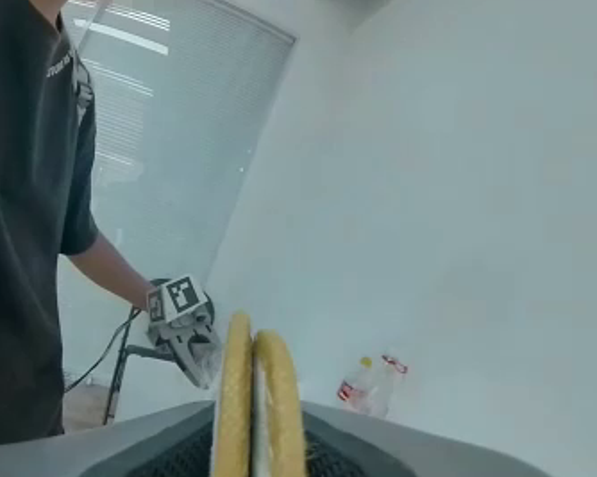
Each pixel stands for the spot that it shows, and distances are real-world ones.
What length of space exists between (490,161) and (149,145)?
4.627 feet

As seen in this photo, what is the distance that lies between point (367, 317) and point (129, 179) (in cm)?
128.4

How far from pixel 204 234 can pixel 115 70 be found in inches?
40.10

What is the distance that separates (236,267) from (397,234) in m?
0.955

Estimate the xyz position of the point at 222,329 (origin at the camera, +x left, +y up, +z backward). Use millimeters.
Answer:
(409, -498, -1375)

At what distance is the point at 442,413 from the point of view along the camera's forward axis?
47.2 cm

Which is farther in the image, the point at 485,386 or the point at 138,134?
the point at 138,134

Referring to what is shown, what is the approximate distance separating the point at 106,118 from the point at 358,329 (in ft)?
4.900

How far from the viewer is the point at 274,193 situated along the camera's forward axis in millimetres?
1501

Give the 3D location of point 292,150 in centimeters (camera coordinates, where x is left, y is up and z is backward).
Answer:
(2.8, 49.6, -151.5)

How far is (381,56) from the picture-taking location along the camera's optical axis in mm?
1129

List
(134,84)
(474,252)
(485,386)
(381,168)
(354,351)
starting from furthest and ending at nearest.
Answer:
(134,84), (381,168), (354,351), (474,252), (485,386)

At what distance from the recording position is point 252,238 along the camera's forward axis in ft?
4.851

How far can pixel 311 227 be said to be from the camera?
1.153 m

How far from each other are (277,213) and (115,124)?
98.8 centimetres

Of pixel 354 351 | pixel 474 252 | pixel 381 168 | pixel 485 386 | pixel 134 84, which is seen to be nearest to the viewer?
pixel 485 386

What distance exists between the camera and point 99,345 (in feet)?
3.906

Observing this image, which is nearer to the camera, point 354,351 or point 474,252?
point 474,252

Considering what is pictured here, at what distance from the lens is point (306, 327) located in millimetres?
931

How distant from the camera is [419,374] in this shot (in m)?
0.553

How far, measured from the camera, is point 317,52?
4.956 feet

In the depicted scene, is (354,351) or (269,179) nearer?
(354,351)

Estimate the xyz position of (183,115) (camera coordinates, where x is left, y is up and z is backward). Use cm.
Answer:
(58.3, 66.5, -129.1)
